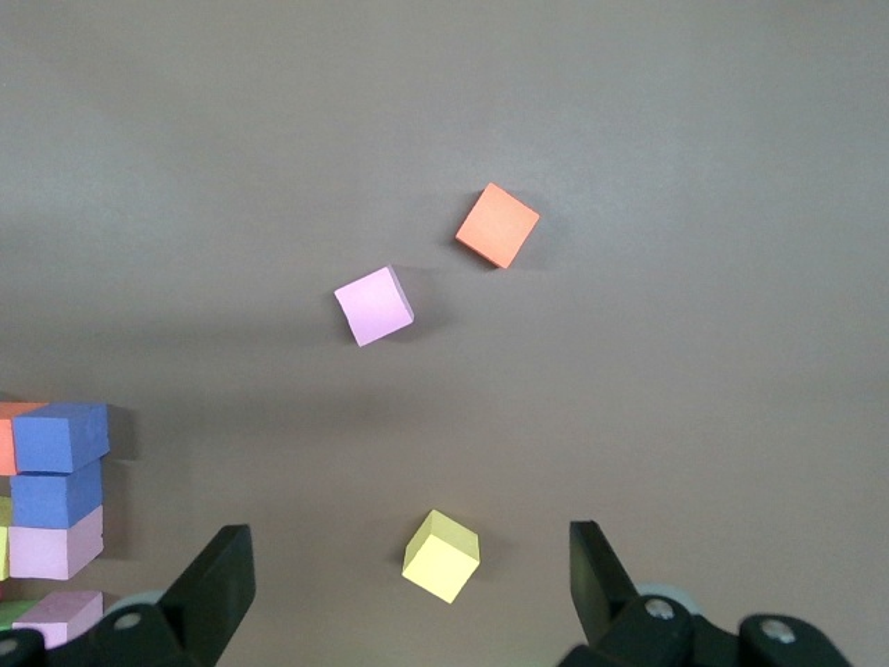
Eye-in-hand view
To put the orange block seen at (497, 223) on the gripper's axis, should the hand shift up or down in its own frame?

Shift up.

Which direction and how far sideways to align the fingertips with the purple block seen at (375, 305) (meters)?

I'd say 0.06 m left.

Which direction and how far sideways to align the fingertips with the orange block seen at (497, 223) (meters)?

I'd say 0.06 m right.

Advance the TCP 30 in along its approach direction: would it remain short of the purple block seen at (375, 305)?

Nope

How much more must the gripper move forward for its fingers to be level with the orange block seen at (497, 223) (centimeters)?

Around 37 cm to go.

